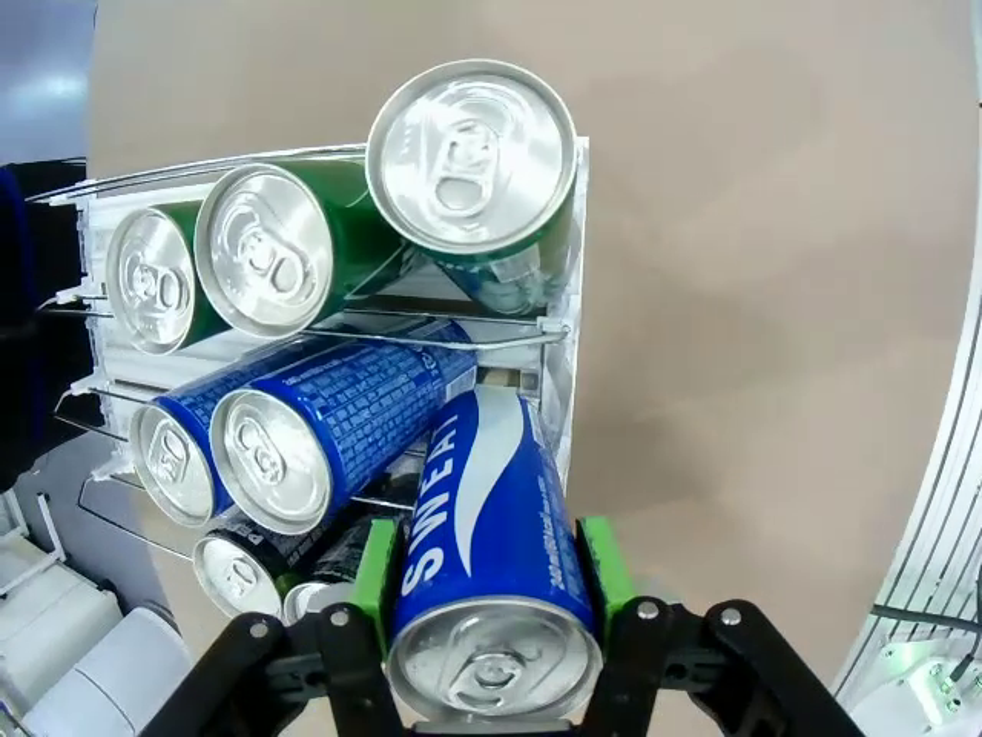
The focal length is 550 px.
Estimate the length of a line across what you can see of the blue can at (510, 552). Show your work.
True size ~ 4.3 cm
Opposite edges: (404, 559), (576, 549)
Size in pixels = sqrt((576 - 404)**2 + (559 - 549)**2) = 172 px
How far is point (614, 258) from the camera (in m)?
0.264
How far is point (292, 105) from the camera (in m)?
0.274
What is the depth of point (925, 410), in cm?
24.3
